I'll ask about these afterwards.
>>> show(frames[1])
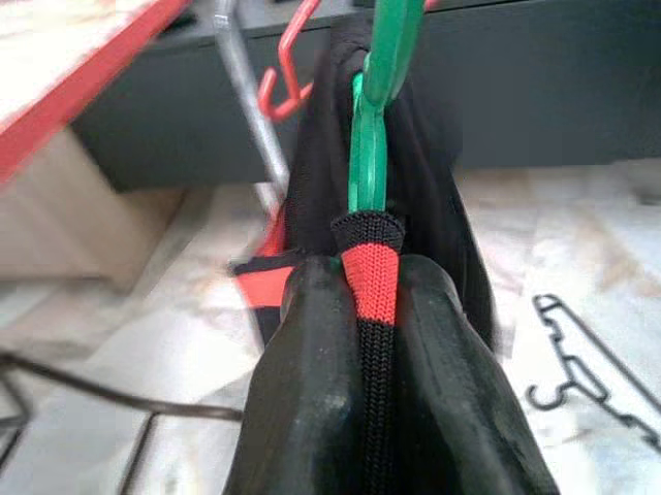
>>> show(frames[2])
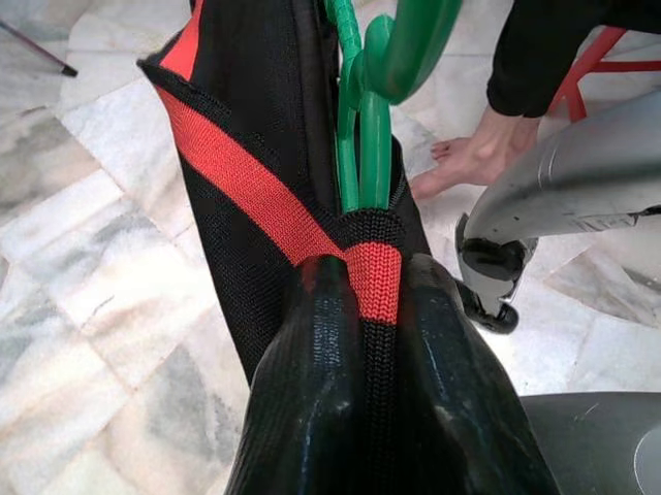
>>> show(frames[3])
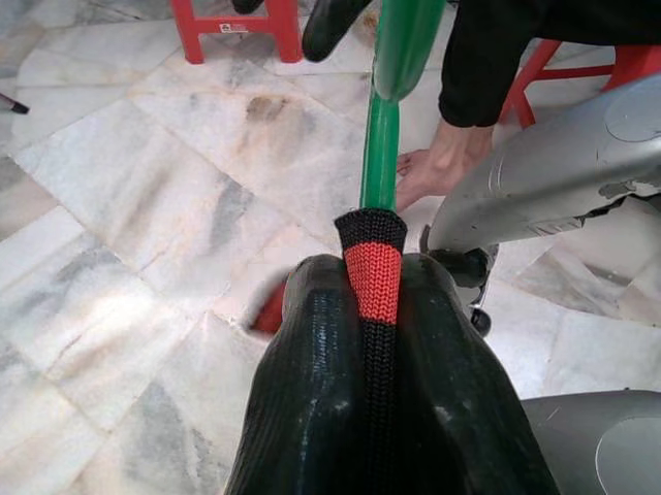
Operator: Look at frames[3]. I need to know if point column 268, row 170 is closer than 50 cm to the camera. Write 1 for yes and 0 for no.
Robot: 0
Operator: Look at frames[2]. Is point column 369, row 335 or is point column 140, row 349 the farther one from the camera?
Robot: Point column 140, row 349
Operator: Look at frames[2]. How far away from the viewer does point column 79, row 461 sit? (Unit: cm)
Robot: Roughly 80.4 cm
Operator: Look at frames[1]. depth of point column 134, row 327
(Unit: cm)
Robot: Roughly 97.0 cm
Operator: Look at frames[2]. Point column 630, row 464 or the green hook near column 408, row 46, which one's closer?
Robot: The green hook near column 408, row 46
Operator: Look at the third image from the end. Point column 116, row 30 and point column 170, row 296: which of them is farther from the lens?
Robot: Point column 170, row 296
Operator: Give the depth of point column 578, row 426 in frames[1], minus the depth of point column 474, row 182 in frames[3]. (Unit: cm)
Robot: 26.8 cm
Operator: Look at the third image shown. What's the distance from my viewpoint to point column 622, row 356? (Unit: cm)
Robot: Roughly 83.4 cm
